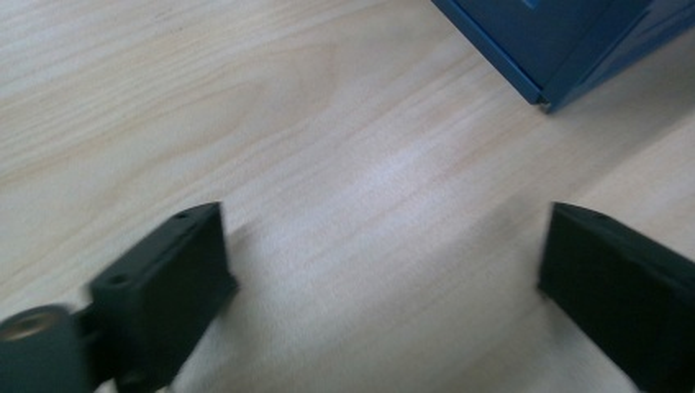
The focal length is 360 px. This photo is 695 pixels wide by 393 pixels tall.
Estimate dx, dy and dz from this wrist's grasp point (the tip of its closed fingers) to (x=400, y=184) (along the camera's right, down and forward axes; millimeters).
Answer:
(6, -10, -4)

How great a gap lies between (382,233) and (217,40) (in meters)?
0.094

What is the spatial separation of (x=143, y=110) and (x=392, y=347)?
11.0 centimetres

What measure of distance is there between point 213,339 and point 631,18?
0.129 m

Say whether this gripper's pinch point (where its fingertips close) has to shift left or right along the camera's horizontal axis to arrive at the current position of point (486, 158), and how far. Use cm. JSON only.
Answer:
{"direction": "right", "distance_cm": 3.3}

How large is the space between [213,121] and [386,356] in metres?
0.090

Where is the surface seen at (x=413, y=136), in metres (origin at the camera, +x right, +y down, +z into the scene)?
(0.022, -0.019, 0.115)

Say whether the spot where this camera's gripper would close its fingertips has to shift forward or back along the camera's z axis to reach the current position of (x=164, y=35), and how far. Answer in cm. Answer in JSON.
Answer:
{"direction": "forward", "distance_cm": 1.9}

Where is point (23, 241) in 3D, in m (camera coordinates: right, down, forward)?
(-0.095, 0.014, 0.104)

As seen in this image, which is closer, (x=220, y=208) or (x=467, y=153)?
(x=220, y=208)

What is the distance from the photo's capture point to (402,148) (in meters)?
0.113

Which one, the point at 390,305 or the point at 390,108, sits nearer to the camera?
the point at 390,305

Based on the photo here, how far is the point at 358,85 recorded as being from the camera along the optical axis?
12.2 cm

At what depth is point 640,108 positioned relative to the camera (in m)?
0.116

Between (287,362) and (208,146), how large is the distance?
70 millimetres

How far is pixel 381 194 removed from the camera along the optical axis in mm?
108

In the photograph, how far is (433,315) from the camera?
0.095 meters

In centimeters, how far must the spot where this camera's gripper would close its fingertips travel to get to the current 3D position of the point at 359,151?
2.2

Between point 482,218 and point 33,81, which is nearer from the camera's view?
point 482,218

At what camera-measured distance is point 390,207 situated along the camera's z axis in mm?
106

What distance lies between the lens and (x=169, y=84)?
4.86 inches

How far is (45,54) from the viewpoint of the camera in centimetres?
12.9

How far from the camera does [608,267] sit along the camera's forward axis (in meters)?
0.065

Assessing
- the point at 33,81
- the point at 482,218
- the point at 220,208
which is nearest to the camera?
the point at 220,208

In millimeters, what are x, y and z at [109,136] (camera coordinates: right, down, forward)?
(-78, -20, 116)

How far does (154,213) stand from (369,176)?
66 mm

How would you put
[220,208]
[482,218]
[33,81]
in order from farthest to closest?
[33,81]
[482,218]
[220,208]
